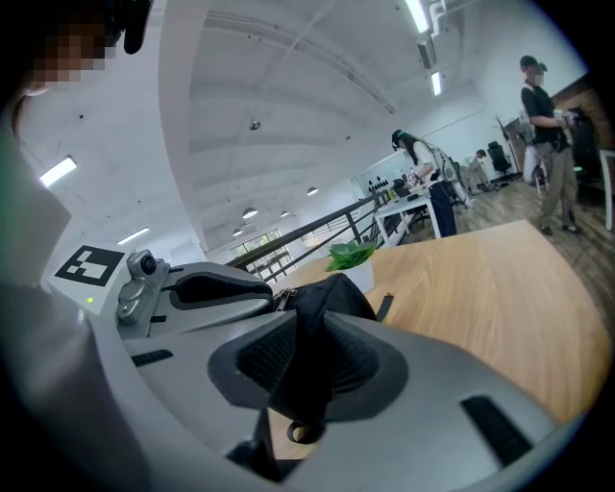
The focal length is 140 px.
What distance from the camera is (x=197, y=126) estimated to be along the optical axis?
1.942 meters

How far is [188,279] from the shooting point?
0.380ft

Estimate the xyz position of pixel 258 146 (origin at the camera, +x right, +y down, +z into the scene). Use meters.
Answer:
(-1.449, -2.732, 3.548)

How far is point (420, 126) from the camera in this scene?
317.2 centimetres

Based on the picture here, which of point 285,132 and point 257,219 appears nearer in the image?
point 285,132

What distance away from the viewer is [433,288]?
268mm

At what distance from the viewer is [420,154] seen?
1219 millimetres

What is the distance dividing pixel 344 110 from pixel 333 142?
5.992 ft

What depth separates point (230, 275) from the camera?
0.134 meters

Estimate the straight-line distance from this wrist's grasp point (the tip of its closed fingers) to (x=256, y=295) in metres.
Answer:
0.041

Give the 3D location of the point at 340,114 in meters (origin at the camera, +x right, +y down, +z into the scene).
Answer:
(0.939, -3.807, 3.429)

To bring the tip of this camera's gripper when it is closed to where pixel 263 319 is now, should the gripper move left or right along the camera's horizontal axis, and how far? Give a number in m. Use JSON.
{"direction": "left", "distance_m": 0.022}

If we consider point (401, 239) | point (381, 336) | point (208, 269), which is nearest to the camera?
point (381, 336)

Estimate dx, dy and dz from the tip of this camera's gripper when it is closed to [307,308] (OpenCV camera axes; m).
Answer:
(0.006, -0.002, 0.000)

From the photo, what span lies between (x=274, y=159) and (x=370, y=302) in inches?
211.48

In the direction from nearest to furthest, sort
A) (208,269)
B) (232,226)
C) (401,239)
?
1. (208,269)
2. (401,239)
3. (232,226)

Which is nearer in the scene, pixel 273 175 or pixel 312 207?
pixel 273 175

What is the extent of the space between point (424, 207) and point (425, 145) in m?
1.732

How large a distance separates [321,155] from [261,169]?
2.695m

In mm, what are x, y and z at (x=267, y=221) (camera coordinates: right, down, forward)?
(-2039, -1045, 6932)

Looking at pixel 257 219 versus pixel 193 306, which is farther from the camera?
pixel 257 219

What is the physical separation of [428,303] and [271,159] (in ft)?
17.773

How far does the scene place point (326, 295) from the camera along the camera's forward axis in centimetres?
11.3

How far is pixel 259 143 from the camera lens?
3458mm

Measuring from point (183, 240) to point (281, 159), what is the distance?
4497 millimetres

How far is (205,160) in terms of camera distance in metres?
2.973

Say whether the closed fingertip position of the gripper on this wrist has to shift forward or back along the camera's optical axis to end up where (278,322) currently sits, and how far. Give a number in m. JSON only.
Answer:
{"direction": "back", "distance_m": 0.022}
